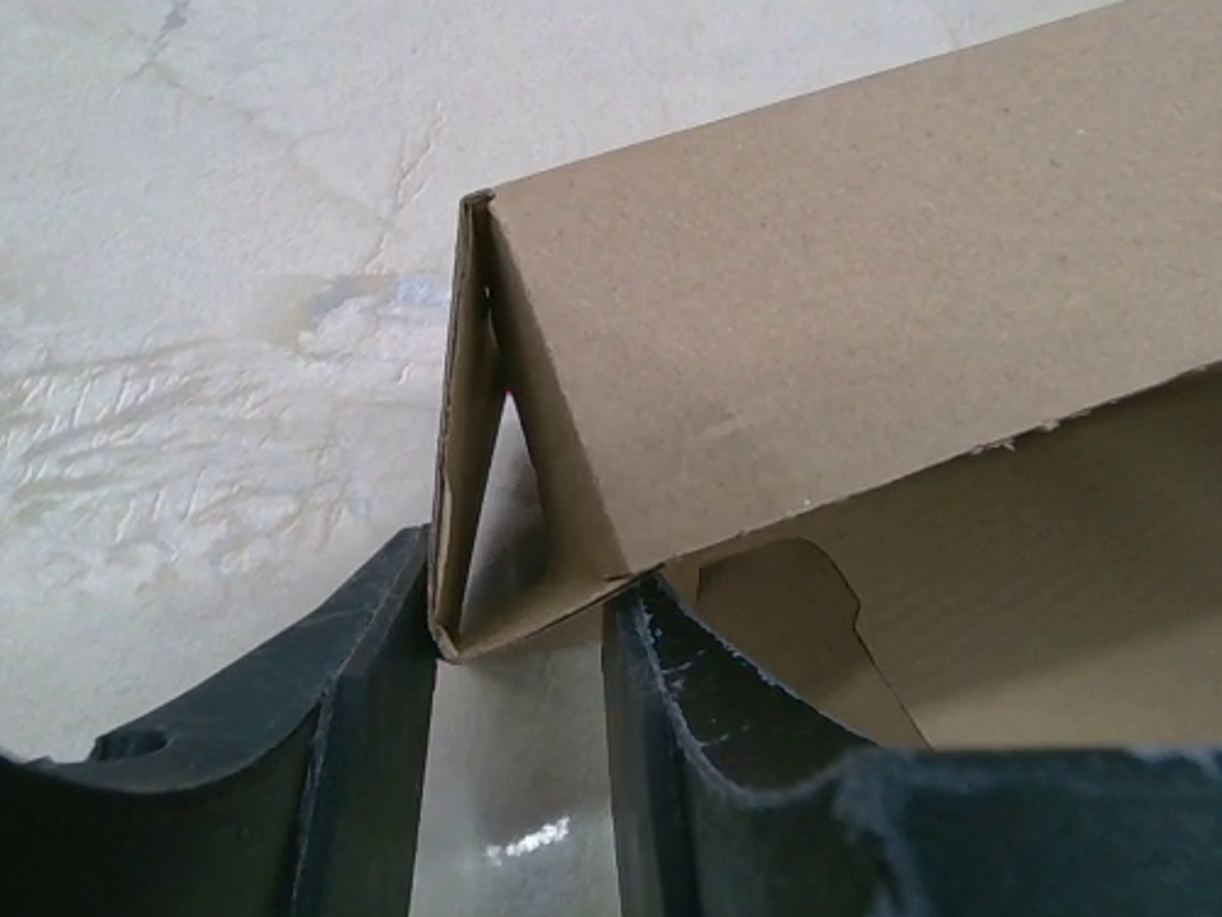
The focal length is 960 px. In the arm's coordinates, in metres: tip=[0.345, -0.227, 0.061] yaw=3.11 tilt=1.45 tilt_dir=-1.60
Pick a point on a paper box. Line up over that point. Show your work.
Paper box: pixel (800, 336)
Going straight down, the gripper lands at: (522, 561)
Offset right in the picture ≈ 0.032 m
Offset up in the picture ≈ 0.001 m
Picture right, in the arm's axes = (cos(yaw), sin(yaw)) = (cos(3.11), sin(3.11)) = (-1.000, 0.032)
Picture up, in the arm's axes = (-sin(yaw), cos(yaw)) = (-0.032, -1.000)
Move = offset right × picture right + offset up × picture up = 0.032 × (-1.000, 0.032) + 0.001 × (-0.032, -1.000) = (-0.032, 0.000) m
Goal = tip + move = (0.345, -0.227) + (-0.032, 0.000) = (0.313, -0.227) m
Distance to move = √((-0.032)² + 0.000²) = 0.032 m
Lined up before moving (within 0.02 m)? 0.032 ≥ 0.02, so no
